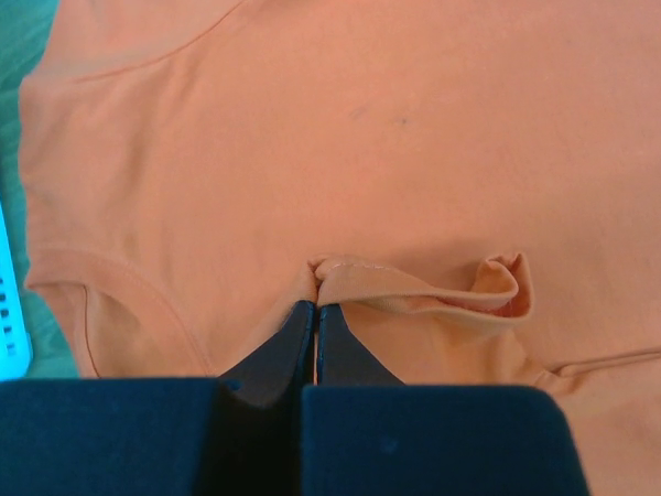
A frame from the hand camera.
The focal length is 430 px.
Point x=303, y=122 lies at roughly 23 cm from the camera.
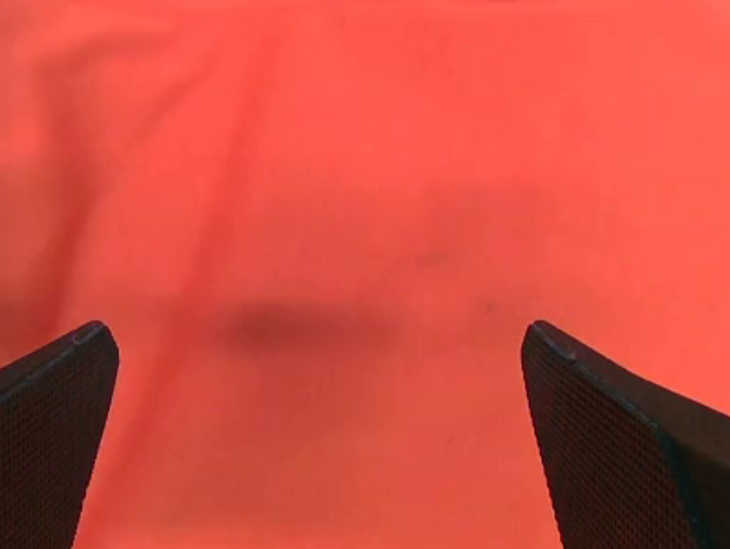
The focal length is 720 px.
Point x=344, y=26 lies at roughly 23 cm from the camera.
